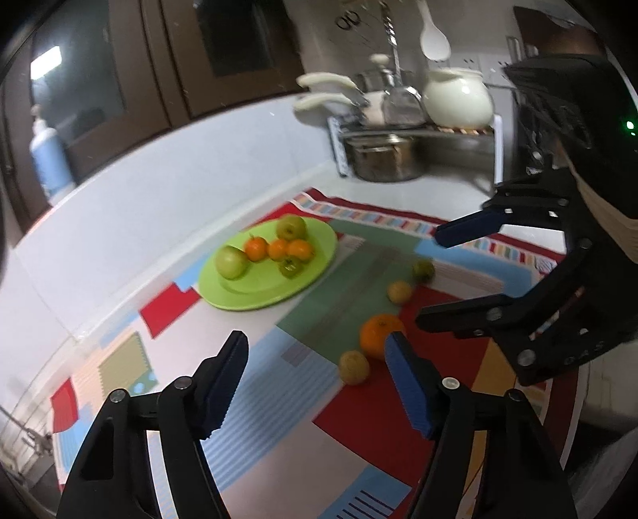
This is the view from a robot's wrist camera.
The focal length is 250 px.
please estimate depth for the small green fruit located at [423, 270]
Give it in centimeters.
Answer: About 25.5cm.
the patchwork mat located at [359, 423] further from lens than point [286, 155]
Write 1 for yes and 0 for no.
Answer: 0
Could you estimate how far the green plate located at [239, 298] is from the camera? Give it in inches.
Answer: Somewhere near 12.0in.
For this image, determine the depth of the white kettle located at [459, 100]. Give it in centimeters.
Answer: Estimated at 31.2cm.
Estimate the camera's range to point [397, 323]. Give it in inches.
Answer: About 7.9in from the camera.
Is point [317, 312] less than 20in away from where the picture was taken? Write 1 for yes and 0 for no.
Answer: 1
